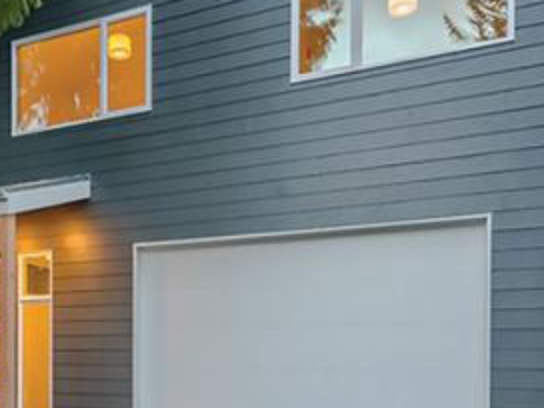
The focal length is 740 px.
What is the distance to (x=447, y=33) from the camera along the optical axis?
604 cm

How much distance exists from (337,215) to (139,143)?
2123 mm

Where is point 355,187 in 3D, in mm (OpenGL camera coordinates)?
(661, 158, -6284)

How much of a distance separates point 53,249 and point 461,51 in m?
4.41

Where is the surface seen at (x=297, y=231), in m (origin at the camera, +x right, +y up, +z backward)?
(0.19, -0.21, -6.50)

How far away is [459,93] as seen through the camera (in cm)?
595

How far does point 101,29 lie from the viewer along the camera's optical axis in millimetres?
7395

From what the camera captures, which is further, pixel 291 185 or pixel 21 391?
pixel 21 391

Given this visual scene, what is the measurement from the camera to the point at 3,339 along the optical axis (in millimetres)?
6092

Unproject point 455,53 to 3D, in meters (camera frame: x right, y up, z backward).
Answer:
(1.42, 1.20, -5.97)

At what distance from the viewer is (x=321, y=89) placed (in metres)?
6.43

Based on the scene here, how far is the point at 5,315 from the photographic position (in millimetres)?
6114

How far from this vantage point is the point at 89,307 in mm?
7386

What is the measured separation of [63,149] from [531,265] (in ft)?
14.9

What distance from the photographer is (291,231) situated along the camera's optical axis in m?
6.52

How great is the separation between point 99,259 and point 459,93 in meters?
3.73

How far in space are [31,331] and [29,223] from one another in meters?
1.16

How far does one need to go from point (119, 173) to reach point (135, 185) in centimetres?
23

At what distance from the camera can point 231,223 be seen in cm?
677
